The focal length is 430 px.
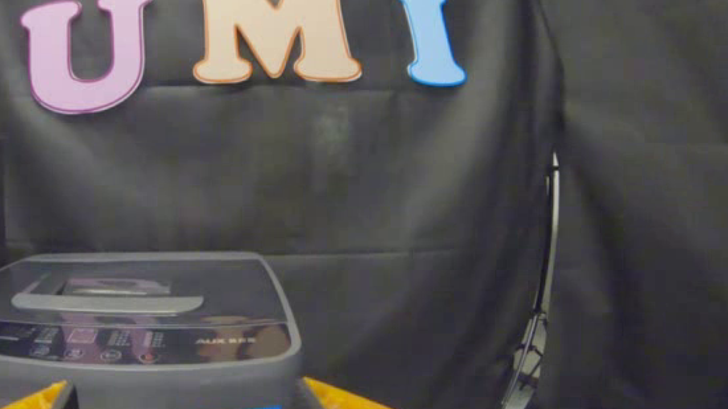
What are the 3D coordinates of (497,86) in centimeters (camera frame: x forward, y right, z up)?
(95.0, 33.0, 29.9)

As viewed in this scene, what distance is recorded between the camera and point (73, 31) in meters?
0.65

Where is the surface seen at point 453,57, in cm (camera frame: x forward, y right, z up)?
(92.5, 22.7, 36.6)

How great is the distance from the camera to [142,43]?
0.69 m

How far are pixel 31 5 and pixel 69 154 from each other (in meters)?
0.40

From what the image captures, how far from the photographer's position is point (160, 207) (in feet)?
2.39

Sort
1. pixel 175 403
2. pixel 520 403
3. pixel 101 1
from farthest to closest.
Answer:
pixel 520 403 > pixel 101 1 > pixel 175 403

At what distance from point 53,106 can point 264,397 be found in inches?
29.38

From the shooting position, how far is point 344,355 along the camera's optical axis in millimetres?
859

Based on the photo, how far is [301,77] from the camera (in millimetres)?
808

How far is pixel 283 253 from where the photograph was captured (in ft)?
2.65

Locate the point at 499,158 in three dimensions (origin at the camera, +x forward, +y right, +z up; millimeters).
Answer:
(968, 321, 117)

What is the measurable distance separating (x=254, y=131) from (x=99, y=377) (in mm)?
631

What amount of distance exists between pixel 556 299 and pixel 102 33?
3.965 ft

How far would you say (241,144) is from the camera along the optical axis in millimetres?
774

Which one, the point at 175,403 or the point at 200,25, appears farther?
the point at 200,25

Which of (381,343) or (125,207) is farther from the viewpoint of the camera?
(381,343)

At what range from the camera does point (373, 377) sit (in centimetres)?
89.0

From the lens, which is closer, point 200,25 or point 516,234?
point 200,25

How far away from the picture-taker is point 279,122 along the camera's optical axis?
2.615ft

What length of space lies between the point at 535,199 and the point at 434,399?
581 mm

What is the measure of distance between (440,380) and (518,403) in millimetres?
341

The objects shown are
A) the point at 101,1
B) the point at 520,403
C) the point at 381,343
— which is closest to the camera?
the point at 101,1
